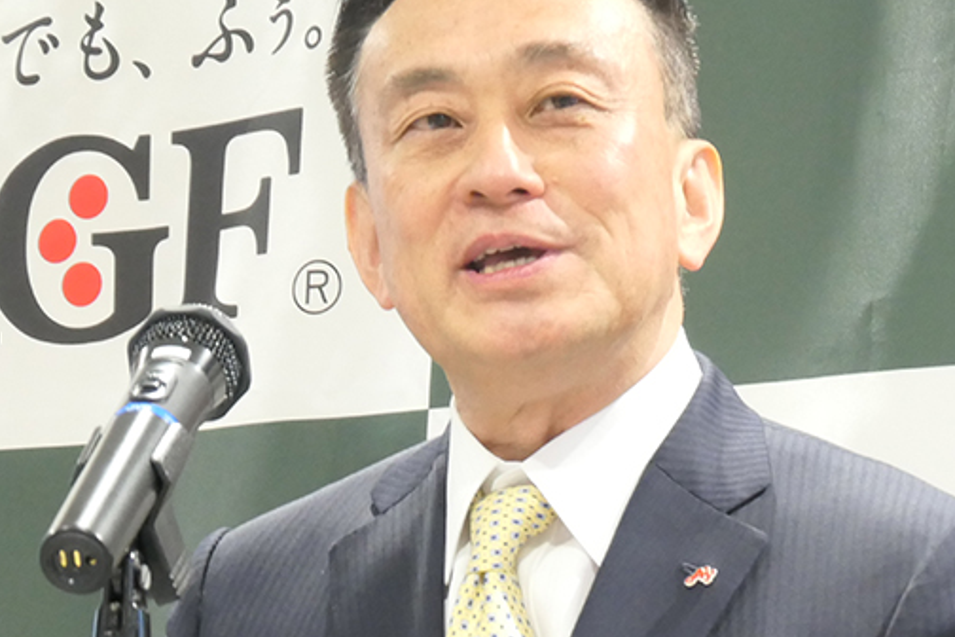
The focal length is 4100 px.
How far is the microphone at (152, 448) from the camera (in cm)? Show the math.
Edges: (223, 313), (44, 575)
Actual size parallel to the image plane ≈ 13.7 cm
Size in pixels = √((223 - 44)² + (575 - 313)²) = 317 px
Distance from the camera = focal length · actual size / size in pixels = 4100 · 13.7 / 317 = 177.2 cm
